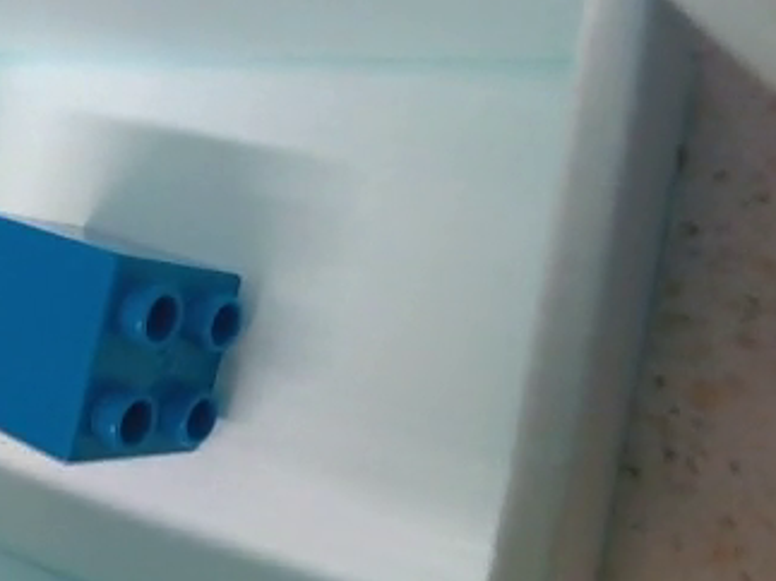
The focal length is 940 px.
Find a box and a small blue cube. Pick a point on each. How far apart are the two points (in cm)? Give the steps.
Box: at (320, 30), depth ≈ 13.6 cm
Small blue cube: at (75, 342), depth ≈ 13.5 cm
Offset in the image plane ≈ 5.7 cm
Depth offset = 13.6 - 13.5 = 0.1 cm
Straight-line distance = √(offset in the image plane² + depth offset²) = √(5.7² + 0.1²) = 5.7 cm
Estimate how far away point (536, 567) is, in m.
0.091
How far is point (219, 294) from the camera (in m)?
0.151
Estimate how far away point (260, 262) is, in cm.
15.9
